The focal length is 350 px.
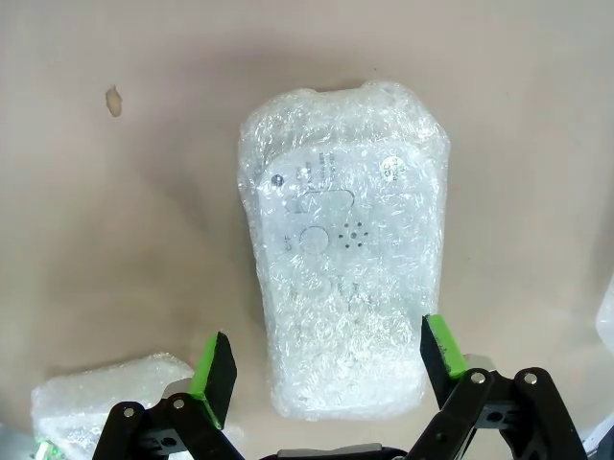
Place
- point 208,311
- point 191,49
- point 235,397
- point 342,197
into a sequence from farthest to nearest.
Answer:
1. point 235,397
2. point 208,311
3. point 191,49
4. point 342,197

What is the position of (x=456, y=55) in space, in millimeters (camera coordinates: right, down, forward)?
(78, -103, 158)

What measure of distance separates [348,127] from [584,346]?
321 mm

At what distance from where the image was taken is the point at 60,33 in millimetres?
134

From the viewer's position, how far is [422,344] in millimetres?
132

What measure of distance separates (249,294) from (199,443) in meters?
0.132

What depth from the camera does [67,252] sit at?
18.7 cm

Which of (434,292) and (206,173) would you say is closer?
(434,292)

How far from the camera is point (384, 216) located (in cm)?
13.2

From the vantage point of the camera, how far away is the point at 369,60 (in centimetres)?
15.8

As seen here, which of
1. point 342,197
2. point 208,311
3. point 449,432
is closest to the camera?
point 449,432

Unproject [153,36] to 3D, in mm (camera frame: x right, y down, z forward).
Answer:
(-83, -109, 145)

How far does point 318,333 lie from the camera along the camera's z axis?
0.151 m

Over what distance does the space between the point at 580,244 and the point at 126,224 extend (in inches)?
12.42

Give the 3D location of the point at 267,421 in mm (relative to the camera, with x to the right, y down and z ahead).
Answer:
(-37, 141, 252)

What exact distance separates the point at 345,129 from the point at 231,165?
0.249 feet

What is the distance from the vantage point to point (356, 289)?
0.143m

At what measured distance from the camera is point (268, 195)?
0.127 m

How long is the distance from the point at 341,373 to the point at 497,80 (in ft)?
0.597

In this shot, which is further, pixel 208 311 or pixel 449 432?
pixel 208 311

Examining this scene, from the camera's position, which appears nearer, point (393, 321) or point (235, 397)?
point (393, 321)

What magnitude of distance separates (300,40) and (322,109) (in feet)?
0.194

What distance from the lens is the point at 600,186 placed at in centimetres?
19.2
